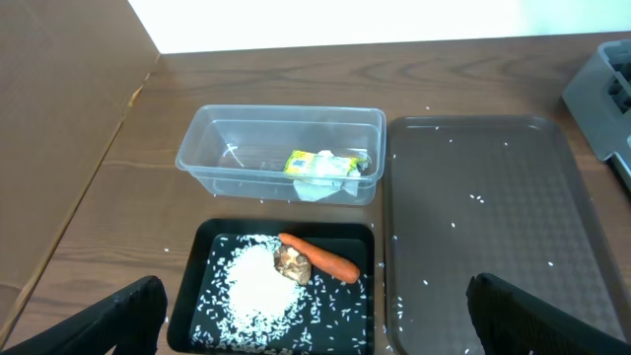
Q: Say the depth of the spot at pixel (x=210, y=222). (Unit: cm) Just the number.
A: 51.3
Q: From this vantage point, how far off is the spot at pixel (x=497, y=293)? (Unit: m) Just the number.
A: 0.082
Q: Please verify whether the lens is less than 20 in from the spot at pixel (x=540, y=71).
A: Nope
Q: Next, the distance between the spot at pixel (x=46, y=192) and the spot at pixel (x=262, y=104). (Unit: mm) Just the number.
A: 417
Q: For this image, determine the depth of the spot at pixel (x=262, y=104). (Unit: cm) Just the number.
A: 67.9
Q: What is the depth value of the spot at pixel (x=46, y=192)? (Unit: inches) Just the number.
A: 21.6
